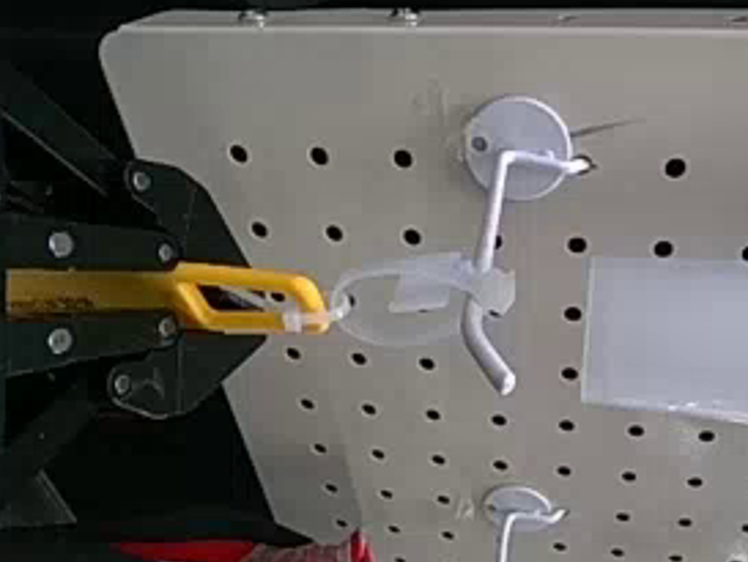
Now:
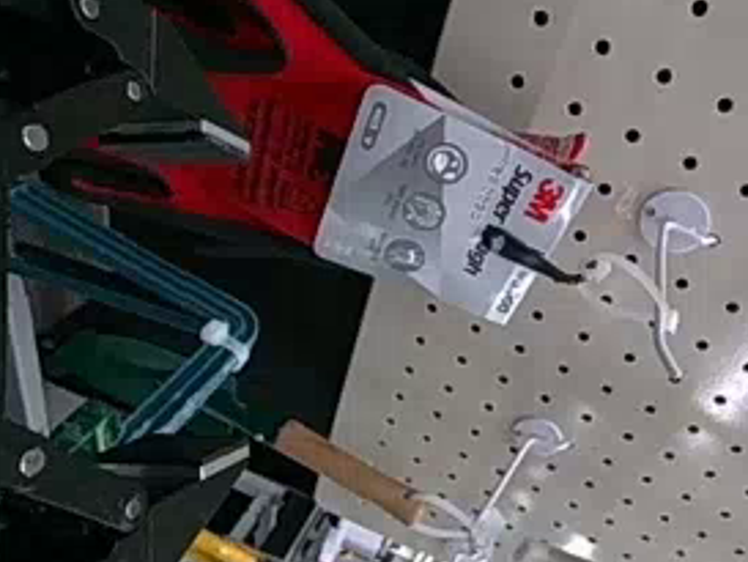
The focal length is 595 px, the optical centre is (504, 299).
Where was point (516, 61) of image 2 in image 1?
[309, 435]
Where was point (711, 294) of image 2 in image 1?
[591, 548]
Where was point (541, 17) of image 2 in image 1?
[311, 395]
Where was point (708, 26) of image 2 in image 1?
[443, 372]
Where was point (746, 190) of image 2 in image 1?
[566, 466]
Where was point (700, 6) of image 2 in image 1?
[429, 357]
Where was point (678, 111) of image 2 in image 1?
[463, 433]
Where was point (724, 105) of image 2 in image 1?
[501, 415]
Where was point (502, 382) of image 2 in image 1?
out of view
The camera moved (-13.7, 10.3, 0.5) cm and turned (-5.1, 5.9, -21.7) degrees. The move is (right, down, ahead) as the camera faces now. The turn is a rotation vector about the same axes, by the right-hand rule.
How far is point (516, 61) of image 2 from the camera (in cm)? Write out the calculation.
Match in image 1: (309, 435)
Lens distortion: small
Corrected for the turn = (309, 435) rotated by (5.1, -5.9, 21.7) degrees = (214, 291)
Disparity in x = 214 - 516 = -302 px
Pixels from centre = 214 - 504 = -290 px
Depth = (focal length * move right - pixels from centre * move ahead) / disparity = (595 * (-13.7) - (-290) * 0.5) / (-302) = (-8151.5 - (-145)) / (-302) = -8006.5 / (-302) = 26.5 cm
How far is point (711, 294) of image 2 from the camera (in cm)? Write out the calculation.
Match in image 1: (591, 548)
Lens distortion: small
Corrected for the turn = (591, 548) rotated by (5.1, -5.9, 21.7) degrees = (444, 491)
Disparity in x = 444 - 711 = -267 px
Pixels from centre = 444 - 504 = -60 px
Depth = (focal length * move right - pixels from centre * move ahead) / disparity = (595 * (-13.7) - (-60) * 0.5) / (-267) = (-8151.5 - (-30)) / (-267) = -8121.5 / (-267) = 30.4 cm
